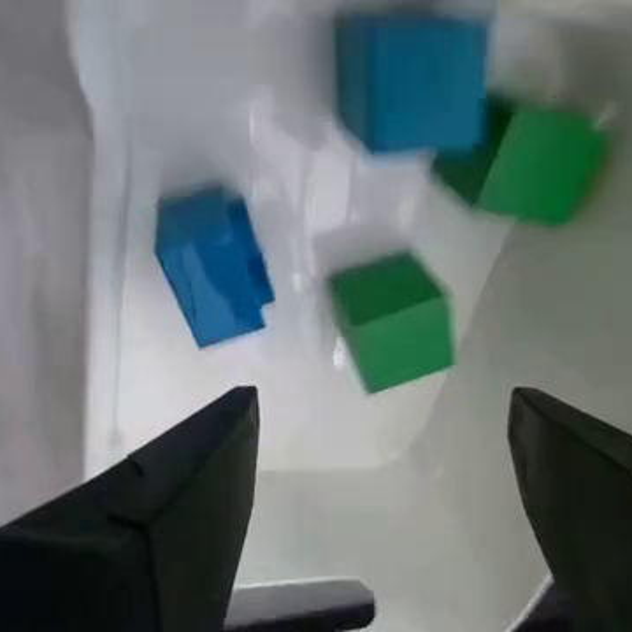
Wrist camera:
For a person standing where the camera is and facing the same way, which hand, right or left, is nearer to the small blue block @ 209,253?
left
A tool is carried from the small blue block @ 209,253 straight over to the small green block @ 388,297. Does it head left or right in the picture?
right
